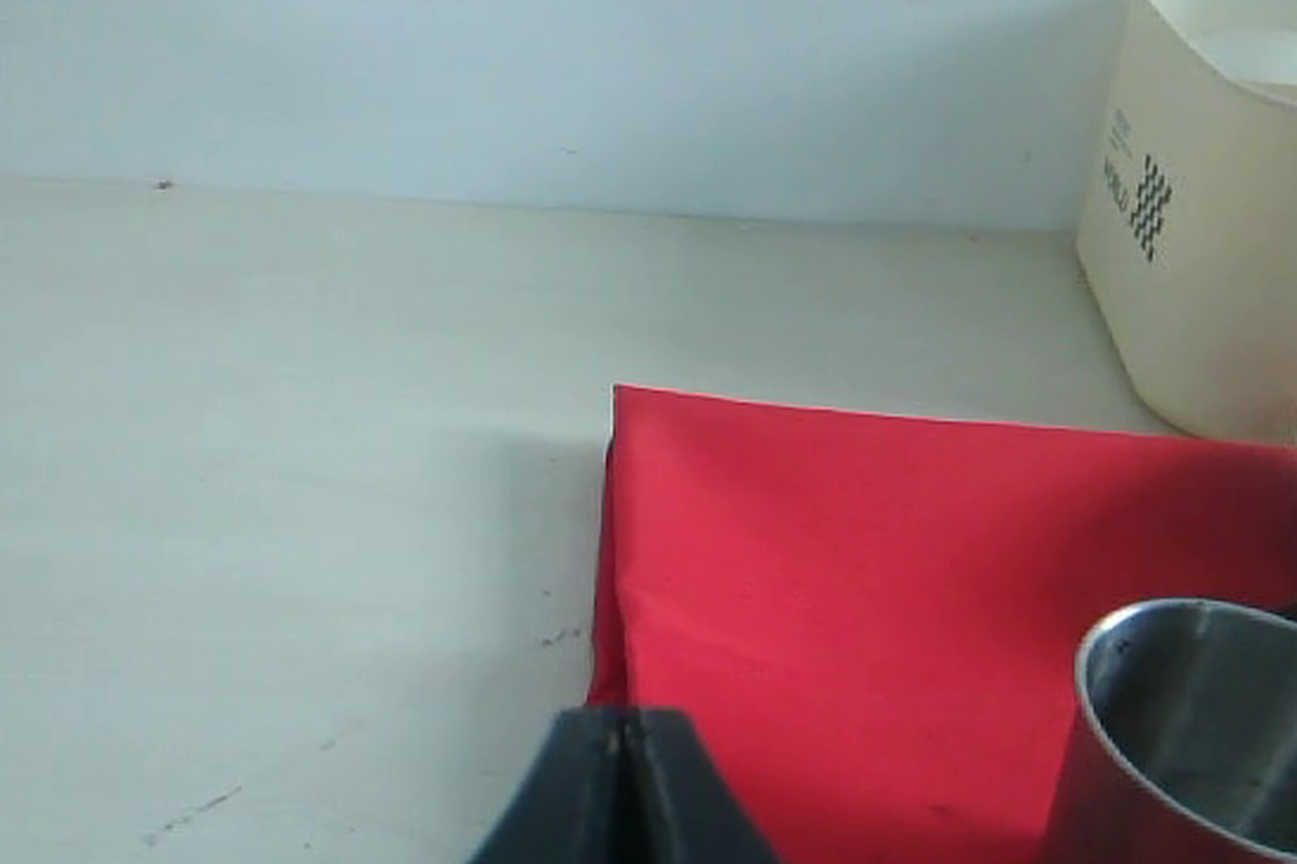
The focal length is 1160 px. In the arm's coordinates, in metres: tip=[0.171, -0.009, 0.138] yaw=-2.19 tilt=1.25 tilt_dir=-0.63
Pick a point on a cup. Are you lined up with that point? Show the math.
Cup: at (1224, 796)
Spot straight below the gripper: below the image
Gap right in the image ≈ 0.160 m
Gap up in the image ≈ 0.109 m
Image right, in the arm's axes = (cos(yaw), sin(yaw)) = (cos(-2.19), sin(-2.19)) = (-0.580, -0.814)
Image up, in the arm's axes = (-sin(yaw), cos(yaw)) = (0.814, -0.580)
Move = gap right * image right + gap up * image up = 0.160 * (-0.580, -0.814) + 0.109 * (0.814, -0.580) = (-0.004, -0.193) m
New position = tip + move = (0.171, -0.009) + (-0.004, -0.193) = (0.167, -0.202) m
Distance to move = sqrt((-0.004)^2 + (-0.193)^2) = 0.193 m
Lined up (within 0.02 m)? 0.193 >= 0.02, so no
